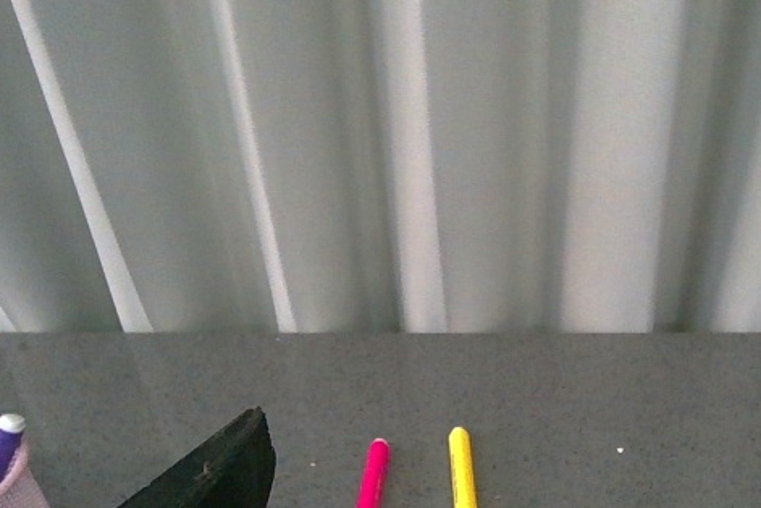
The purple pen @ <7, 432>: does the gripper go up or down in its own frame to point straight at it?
down
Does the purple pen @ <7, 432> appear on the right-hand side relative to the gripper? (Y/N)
N
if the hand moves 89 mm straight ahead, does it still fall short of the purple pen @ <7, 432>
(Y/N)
Y
